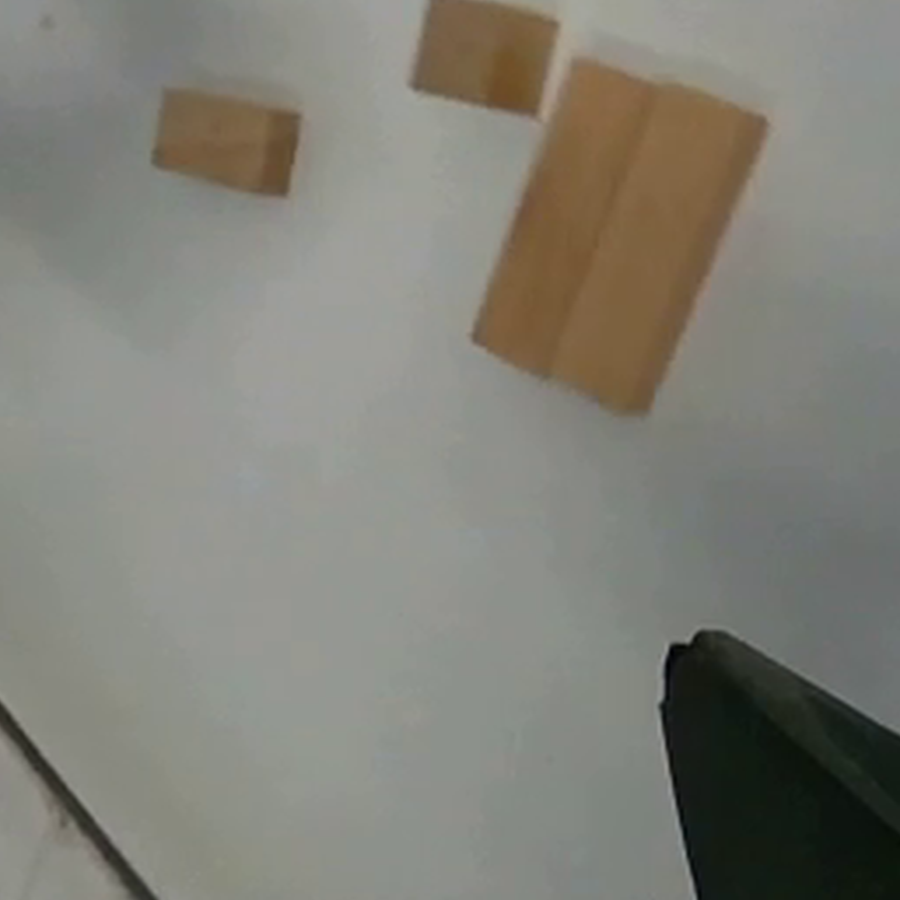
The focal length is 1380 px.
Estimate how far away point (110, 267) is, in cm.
47.3
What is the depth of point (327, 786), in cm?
41.8
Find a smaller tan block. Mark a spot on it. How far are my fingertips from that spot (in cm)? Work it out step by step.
Where the fingertips would meet: at (318, 662), depth ~ 14.9 cm
Smaller tan block: at (215, 138), depth ~ 41.7 cm
Ahead = object depth - fingertip depth = 41.7 - 14.9 = 26.8 cm
Right of the fingertips ~ -3.6 cm
Down from the fingertips ~ -11.9 cm
Total distance = sqrt(ahead**2 + right**2 + down**2) = sqrt(26.8**2 + (-3.6)**2 + (-11.9)**2) = 29.5 cm
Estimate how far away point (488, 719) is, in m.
0.376
